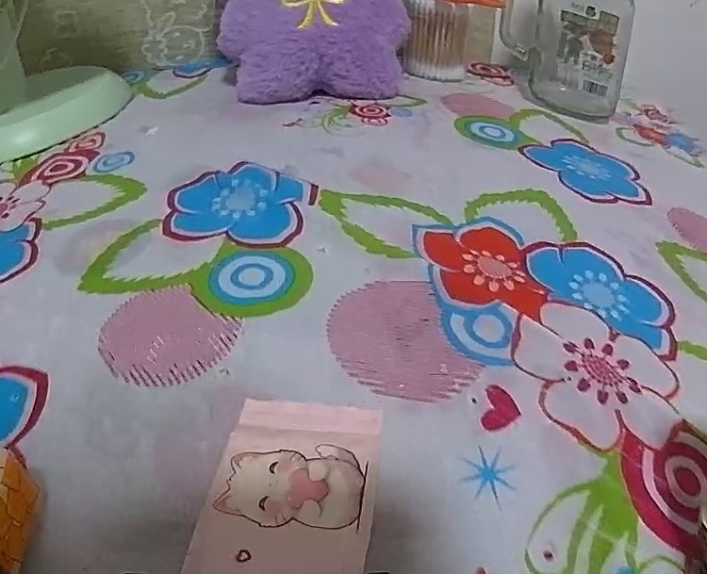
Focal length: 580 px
Prompt: the depth at point 161,422, in m?
Response: 0.172 m

Prompt: the depth at point 96,350, in m?
Response: 0.198 m

Prompt: the depth at point 264,387, in m?
Response: 0.186 m

Prompt: the depth at point 616,276, in m?
Response: 0.254 m

Prompt: the depth at point 456,456, in m?
Response: 0.169 m

Prompt: the depth at point 672,243, in m?
Response: 0.288 m

